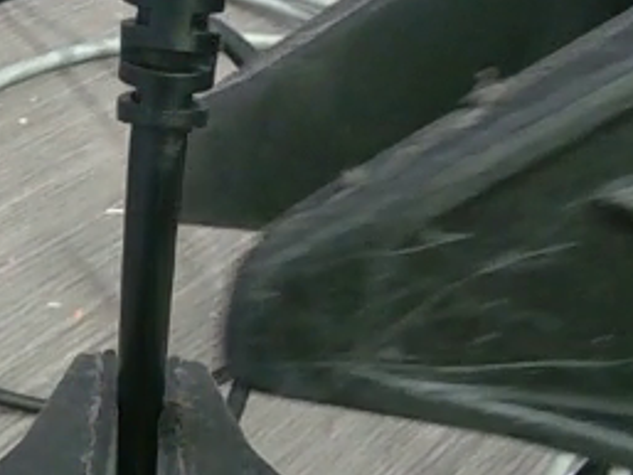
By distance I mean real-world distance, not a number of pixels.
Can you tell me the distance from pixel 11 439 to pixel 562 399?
0.809 feet

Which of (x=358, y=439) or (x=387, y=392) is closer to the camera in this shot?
(x=387, y=392)

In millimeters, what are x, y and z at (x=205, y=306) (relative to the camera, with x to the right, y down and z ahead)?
(-39, 24, 370)

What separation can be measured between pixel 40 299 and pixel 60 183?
1.96 inches

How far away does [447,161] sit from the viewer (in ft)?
0.301

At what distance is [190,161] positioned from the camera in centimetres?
13.5

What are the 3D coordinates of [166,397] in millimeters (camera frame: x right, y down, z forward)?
(-18, 19, 125)

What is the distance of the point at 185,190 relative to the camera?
5.36 inches

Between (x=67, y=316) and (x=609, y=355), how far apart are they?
269mm

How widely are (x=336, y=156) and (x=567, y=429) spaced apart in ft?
0.171

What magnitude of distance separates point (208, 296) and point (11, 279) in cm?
6.9

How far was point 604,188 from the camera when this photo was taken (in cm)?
9.4

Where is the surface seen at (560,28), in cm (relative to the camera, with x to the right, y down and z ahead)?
(3.1, -2.7, 14.4)

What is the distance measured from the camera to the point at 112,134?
1.309 feet

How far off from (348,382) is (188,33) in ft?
0.113

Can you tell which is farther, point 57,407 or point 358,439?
point 358,439

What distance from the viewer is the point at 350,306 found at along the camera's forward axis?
0.304 feet

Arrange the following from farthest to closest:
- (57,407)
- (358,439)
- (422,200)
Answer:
(358,439) > (57,407) > (422,200)

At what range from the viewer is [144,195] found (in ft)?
0.337

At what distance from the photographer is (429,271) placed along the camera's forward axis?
3.66 inches

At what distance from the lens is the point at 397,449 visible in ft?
1.225

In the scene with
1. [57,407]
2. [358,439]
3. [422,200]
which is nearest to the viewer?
[422,200]
